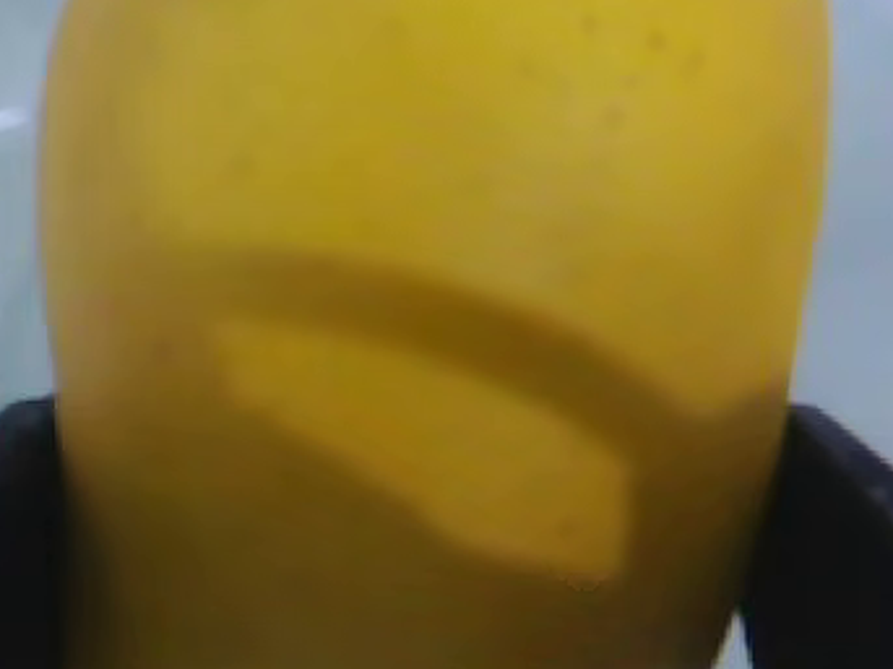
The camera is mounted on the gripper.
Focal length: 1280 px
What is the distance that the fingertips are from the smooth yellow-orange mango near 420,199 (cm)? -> 4.9 cm
